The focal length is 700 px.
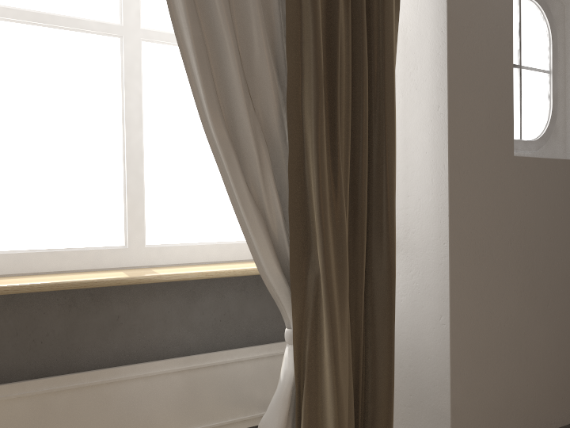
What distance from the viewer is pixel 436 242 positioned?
2.71 m

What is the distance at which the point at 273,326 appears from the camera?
328 cm

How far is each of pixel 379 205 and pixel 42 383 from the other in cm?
138

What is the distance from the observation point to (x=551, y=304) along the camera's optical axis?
308 cm

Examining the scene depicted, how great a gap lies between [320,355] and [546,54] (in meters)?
2.06

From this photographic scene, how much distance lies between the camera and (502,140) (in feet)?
9.42

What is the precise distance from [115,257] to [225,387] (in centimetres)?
72

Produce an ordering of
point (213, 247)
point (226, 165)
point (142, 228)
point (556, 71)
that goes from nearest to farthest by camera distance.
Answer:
point (226, 165) → point (142, 228) → point (213, 247) → point (556, 71)

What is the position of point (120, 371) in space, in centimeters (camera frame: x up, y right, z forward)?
(-61, -64, 268)

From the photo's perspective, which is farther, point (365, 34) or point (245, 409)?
point (245, 409)

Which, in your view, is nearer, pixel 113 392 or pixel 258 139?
pixel 258 139

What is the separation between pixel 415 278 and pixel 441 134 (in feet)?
1.88

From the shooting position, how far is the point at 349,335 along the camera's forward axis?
2.52 meters

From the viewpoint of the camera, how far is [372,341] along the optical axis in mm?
2558

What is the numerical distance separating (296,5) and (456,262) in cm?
112

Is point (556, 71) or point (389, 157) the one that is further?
point (556, 71)

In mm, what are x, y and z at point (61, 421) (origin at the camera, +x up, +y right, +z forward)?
(-761, -822, 2534)

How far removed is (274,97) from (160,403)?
1.31 metres

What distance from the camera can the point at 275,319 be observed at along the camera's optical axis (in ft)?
10.8

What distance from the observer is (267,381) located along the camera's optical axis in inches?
123

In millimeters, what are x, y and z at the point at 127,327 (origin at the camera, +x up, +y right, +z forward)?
(-461, -641, 2819)

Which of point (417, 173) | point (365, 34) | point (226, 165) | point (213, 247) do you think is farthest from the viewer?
point (213, 247)

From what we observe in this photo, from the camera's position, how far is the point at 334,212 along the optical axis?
2.40 m
